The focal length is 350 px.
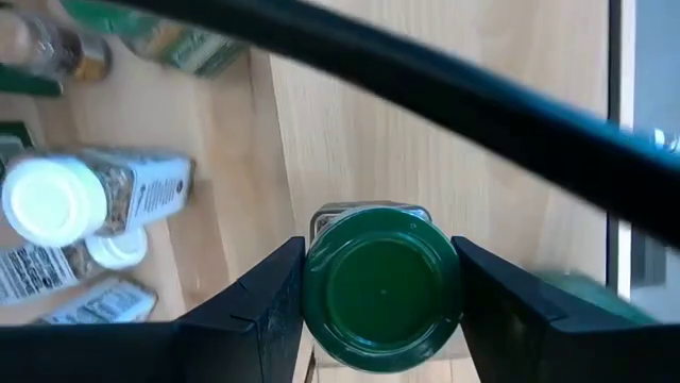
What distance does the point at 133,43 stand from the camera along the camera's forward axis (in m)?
0.17

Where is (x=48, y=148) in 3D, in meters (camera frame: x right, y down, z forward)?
(-0.240, -0.037, 0.276)

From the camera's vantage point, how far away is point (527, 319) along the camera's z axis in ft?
0.21

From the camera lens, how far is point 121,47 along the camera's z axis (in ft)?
0.85

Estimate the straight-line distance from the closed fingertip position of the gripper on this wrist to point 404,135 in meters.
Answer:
0.12

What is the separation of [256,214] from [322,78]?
0.12 metres

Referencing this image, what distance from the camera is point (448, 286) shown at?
90 mm

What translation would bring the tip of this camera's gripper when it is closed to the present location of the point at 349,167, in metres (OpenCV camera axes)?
(-0.007, -0.035, 0.109)

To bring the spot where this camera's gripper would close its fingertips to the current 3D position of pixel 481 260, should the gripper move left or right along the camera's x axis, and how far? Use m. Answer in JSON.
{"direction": "right", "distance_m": 0.024}

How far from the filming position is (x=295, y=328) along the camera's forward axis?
85 mm

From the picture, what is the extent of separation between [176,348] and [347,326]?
0.06m

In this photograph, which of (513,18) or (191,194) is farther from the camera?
(191,194)

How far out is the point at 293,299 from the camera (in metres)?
0.08

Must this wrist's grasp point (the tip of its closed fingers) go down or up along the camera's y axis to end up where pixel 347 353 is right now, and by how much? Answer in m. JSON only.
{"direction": "down", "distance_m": 0.023}

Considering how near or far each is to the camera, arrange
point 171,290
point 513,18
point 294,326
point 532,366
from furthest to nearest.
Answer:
point 171,290 > point 513,18 > point 294,326 > point 532,366

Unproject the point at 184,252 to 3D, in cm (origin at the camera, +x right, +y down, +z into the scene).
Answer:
(-13.2, 4.9, 28.4)

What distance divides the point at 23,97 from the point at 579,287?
1.381ft

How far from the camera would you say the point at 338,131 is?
0.704 ft

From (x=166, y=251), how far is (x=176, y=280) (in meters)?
0.03

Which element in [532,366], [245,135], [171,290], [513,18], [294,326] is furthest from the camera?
[171,290]

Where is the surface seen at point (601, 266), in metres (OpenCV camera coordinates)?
(0.165, 0.047, 0.218)

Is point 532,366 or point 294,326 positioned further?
point 294,326

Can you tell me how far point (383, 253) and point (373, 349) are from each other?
2.5 centimetres

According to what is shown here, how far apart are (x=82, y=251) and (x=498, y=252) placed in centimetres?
28.8

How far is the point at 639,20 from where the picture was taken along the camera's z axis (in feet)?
0.79

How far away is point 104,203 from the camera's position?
7.09 inches

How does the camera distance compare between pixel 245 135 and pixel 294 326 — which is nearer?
pixel 294 326
